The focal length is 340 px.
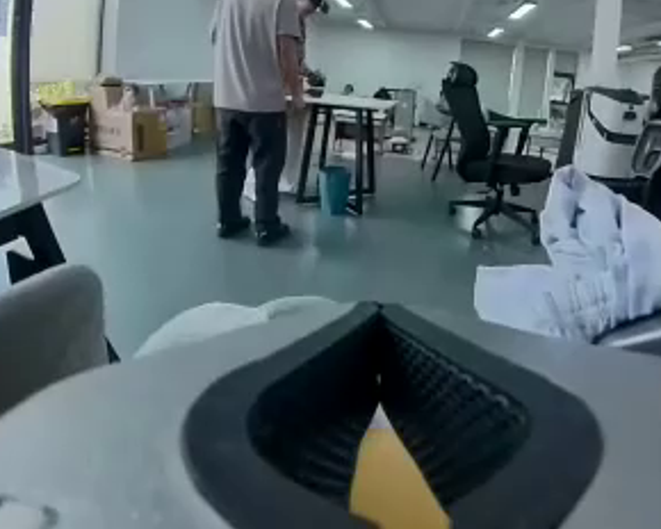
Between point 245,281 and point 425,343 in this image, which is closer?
point 425,343

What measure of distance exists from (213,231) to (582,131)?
121.82 inches

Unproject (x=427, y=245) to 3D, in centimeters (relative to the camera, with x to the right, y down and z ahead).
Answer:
(53.7, -9.3, 190.7)

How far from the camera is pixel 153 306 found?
1.34 metres

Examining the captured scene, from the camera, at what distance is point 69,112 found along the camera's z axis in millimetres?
2666

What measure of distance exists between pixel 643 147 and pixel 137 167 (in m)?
4.08

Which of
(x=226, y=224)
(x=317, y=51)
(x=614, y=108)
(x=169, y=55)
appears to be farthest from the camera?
(x=317, y=51)

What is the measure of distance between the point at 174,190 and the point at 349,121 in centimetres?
221.9

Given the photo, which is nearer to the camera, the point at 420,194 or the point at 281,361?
the point at 281,361

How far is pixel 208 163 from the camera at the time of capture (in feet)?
10.02

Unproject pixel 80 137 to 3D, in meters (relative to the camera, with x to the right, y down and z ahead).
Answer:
(-2.488, -1.043, 2.890)

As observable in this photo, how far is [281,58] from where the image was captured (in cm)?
133.7

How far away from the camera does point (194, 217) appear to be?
6.686 ft

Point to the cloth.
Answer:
(607, 261)

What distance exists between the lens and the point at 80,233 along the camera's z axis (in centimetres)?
172.2

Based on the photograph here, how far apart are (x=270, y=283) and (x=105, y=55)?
338.9 cm

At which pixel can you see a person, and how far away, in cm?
(251,110), 143.7 cm

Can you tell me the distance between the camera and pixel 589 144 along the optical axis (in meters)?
2.42

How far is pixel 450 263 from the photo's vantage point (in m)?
1.74
